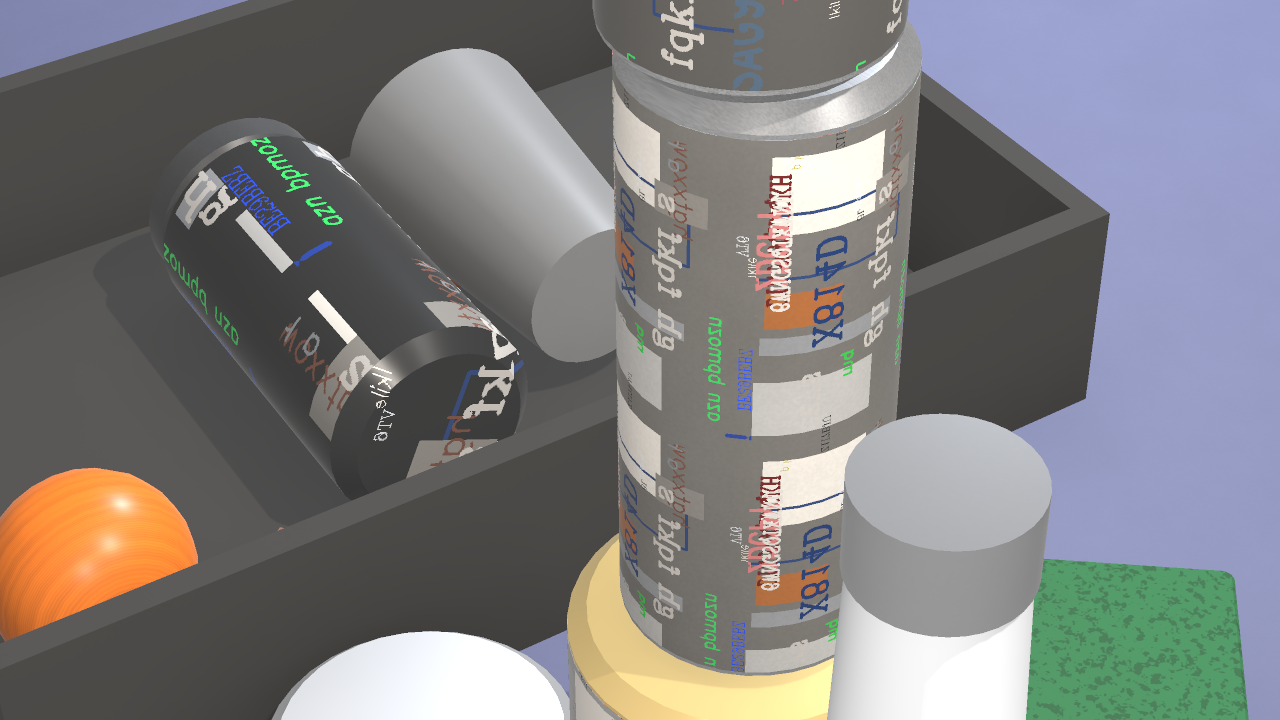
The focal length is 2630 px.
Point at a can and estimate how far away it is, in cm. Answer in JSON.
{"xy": [753, 350], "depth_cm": 45.8}
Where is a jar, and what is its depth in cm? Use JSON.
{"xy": [332, 307], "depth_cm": 79.4}
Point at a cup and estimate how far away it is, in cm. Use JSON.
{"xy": [496, 197], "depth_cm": 84.3}
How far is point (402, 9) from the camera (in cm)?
94.6
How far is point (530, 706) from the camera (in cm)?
71.0
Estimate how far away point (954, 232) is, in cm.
88.1
